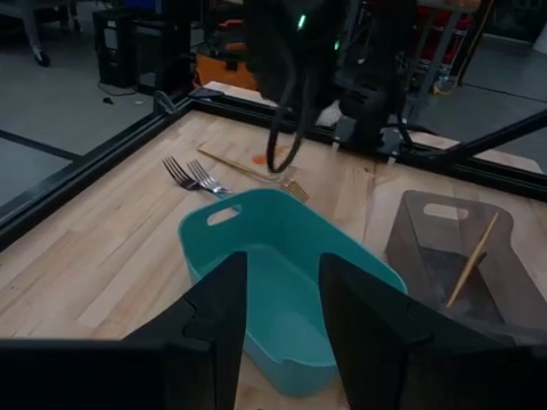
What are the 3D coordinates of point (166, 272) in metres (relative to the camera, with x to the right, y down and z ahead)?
(-0.121, 0.077, 0.411)

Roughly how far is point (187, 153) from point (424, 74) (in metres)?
3.15

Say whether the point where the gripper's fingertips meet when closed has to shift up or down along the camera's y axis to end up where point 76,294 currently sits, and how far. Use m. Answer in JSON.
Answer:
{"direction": "down", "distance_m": 0.072}

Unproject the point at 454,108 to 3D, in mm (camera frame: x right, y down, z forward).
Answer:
(1610, -861, 3380)

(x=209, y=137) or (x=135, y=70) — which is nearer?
(x=209, y=137)

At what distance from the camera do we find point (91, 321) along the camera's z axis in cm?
34.5

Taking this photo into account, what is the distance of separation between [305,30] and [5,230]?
0.39 m

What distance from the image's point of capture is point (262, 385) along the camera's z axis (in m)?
0.32

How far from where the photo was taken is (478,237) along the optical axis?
485mm

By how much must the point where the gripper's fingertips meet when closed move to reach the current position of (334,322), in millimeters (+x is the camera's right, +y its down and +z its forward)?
(11, 9, -18)

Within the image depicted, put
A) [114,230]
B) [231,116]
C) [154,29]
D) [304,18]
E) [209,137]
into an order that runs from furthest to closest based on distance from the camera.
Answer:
[154,29] → [231,116] → [209,137] → [114,230] → [304,18]

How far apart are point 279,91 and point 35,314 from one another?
0.33m

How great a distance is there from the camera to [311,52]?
1.227 ft

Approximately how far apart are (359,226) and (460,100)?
363.1 centimetres

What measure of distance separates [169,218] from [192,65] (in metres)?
2.73

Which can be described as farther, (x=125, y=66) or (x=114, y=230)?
(x=125, y=66)

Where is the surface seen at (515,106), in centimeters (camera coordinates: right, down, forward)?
(231.7, -94.6, 364.5)

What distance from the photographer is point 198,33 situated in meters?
3.19

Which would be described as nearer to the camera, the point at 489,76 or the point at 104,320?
the point at 104,320

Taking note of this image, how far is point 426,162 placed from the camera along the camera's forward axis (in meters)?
0.70

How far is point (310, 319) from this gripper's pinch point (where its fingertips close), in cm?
30.0

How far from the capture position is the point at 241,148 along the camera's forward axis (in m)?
0.67

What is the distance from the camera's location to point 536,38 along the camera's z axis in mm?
4799

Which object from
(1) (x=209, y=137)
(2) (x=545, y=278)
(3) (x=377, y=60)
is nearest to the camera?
(2) (x=545, y=278)

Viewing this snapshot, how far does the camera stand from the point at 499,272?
456 millimetres

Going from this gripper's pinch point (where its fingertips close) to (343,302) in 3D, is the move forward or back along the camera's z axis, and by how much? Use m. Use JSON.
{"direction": "back", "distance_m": 0.024}

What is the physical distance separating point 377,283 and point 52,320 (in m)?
0.36
